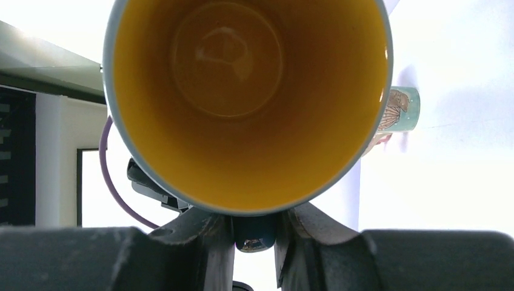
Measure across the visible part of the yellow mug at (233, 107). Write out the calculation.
Real size ≈ 8.2 cm
Edges: (109, 107), (384, 107)
Size in pixels = 384 - 109 = 275 px
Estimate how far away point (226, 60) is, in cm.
13.7
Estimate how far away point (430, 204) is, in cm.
36.0
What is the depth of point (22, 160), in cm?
167.5
